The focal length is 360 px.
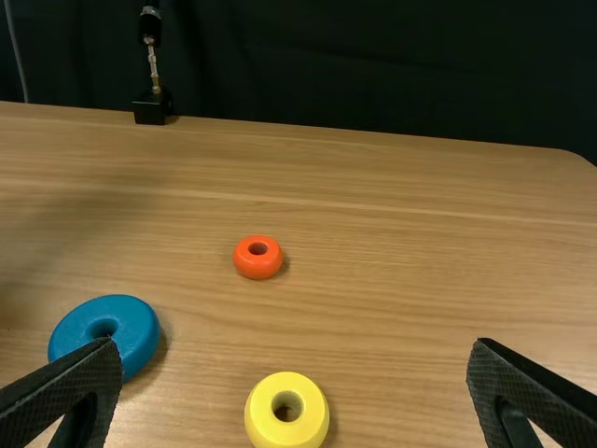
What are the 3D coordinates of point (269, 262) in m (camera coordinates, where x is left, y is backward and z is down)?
(0.020, -0.308, 0.032)

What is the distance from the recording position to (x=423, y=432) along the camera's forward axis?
220 millimetres

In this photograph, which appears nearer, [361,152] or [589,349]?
[589,349]

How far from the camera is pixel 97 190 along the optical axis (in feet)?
1.335

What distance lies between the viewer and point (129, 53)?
658 millimetres

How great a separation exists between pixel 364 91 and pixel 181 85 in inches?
13.79

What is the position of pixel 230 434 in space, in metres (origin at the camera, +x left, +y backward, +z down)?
(0.036, -0.211, 0.123)

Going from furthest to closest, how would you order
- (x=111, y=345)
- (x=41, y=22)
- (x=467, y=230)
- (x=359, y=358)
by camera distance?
(x=41, y=22), (x=467, y=230), (x=359, y=358), (x=111, y=345)

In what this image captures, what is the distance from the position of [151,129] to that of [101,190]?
182mm

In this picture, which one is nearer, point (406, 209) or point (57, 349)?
point (57, 349)

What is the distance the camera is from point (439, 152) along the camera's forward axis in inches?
22.26

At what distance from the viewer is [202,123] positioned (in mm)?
586

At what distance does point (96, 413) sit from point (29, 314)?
0.240 m

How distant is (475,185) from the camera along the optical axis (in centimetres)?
48.7

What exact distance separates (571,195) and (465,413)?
0.402 metres

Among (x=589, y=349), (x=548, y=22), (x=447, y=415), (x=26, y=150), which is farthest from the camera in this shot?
(x=548, y=22)

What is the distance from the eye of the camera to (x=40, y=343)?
0.820ft

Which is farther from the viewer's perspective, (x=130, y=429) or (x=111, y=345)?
(x=130, y=429)

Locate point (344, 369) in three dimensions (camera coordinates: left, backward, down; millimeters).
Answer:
(-36, -252, 100)

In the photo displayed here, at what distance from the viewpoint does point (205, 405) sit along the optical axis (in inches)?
8.82

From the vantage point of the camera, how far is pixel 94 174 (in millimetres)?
437

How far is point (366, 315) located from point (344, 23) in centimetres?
52.7

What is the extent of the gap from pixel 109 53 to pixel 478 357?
774 millimetres
